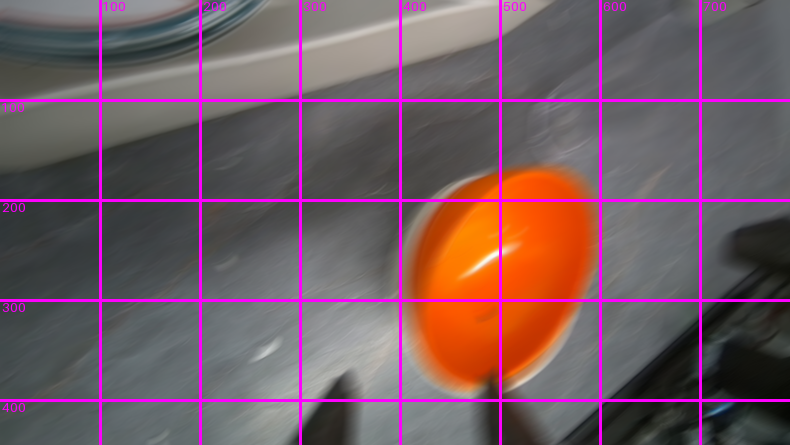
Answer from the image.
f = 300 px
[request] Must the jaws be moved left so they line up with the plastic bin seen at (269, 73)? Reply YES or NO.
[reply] YES
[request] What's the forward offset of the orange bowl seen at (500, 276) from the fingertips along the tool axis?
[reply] 9.5 centimetres forward.
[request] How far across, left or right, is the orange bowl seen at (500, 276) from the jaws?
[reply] Best guess: 5.4 centimetres to the right.
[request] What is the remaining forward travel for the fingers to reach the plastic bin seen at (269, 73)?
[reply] 7.8 centimetres more.
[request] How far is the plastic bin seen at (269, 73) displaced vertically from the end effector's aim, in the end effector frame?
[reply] I'd say 8.0 centimetres up.
